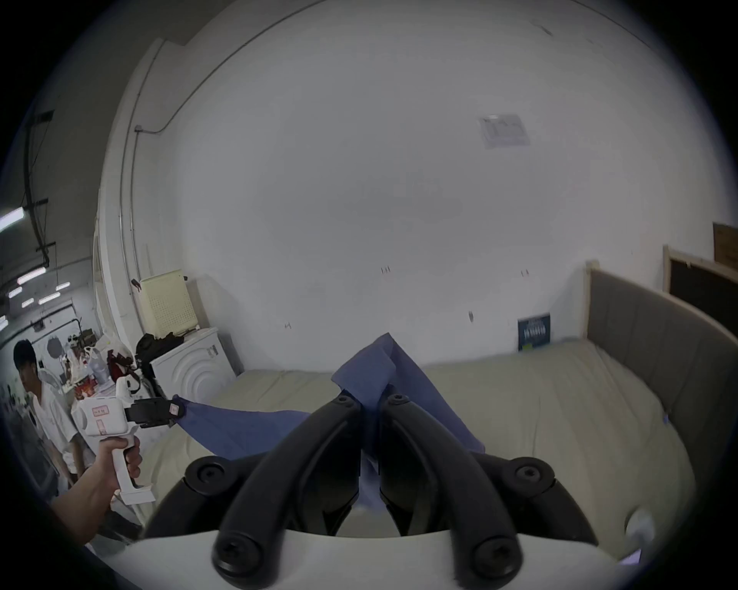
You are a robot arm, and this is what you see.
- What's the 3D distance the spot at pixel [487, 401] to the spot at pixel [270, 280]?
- 120.3 cm
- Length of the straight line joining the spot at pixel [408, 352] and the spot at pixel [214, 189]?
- 162.6 cm
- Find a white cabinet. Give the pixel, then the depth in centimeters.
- [196, 369], 106.6 cm
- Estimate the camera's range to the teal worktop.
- I can't find the teal worktop in this picture.
